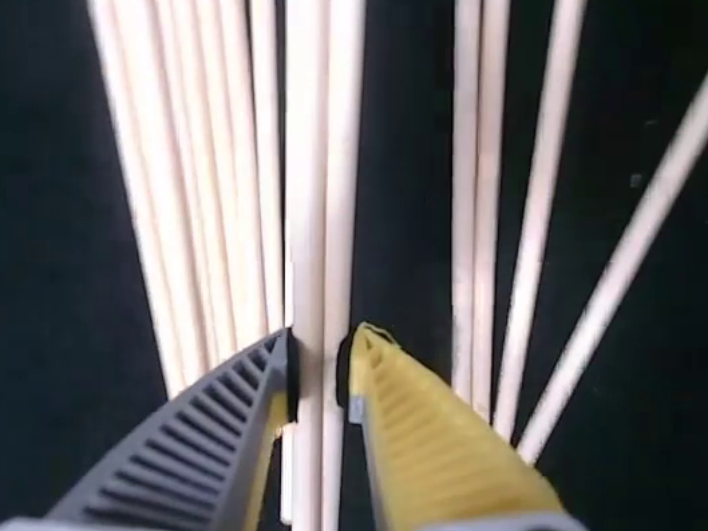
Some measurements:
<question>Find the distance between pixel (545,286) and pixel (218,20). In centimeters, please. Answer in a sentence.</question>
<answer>The 3D distance between pixel (545,286) and pixel (218,20) comes to 10.6 cm.</answer>
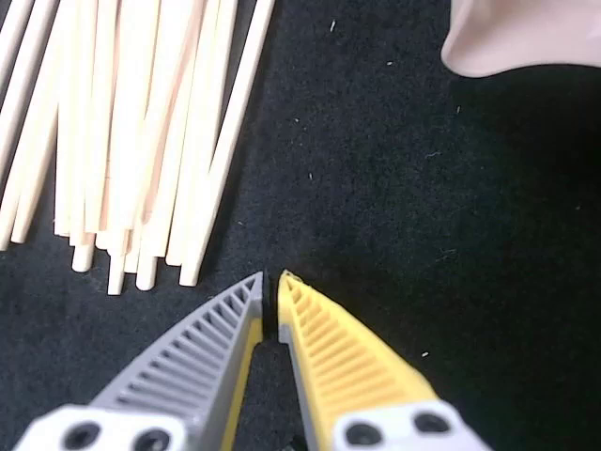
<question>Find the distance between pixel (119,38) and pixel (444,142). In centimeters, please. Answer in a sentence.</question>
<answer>The 3D distance between pixel (119,38) and pixel (444,142) comes to 11.3 cm.</answer>
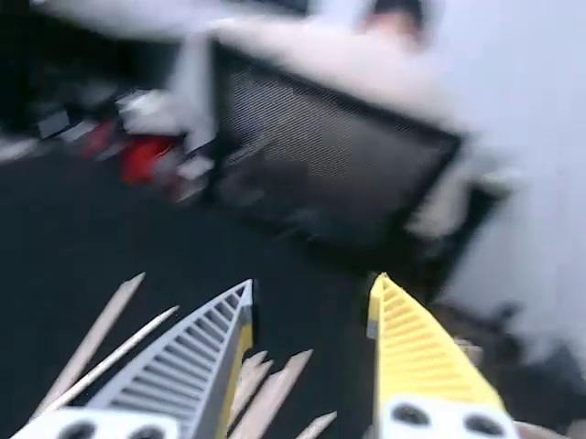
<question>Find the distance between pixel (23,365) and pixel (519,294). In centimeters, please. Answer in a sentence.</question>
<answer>The 3D distance between pixel (23,365) and pixel (519,294) comes to 168.1 cm.</answer>
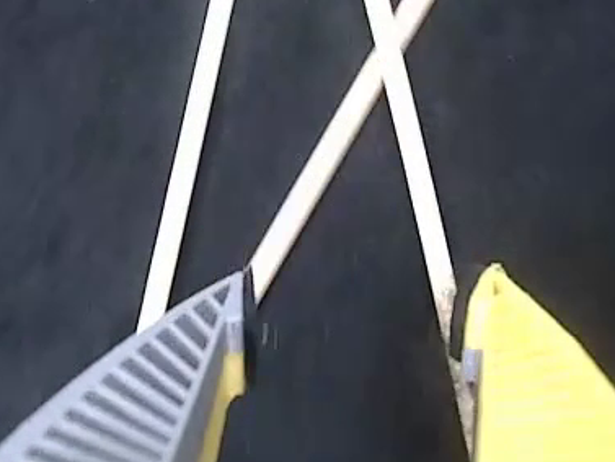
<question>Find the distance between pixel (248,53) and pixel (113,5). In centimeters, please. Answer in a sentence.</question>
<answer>The 3D distance between pixel (248,53) and pixel (113,5) comes to 3.6 cm.</answer>
